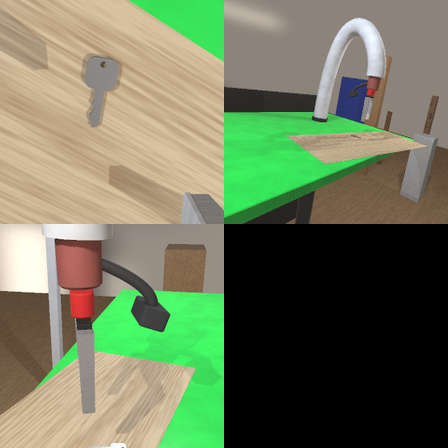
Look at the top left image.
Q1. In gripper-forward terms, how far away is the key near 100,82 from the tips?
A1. 8.3 centimetres in the pointing direction.

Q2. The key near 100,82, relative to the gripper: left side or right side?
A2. The key near 100,82? right.

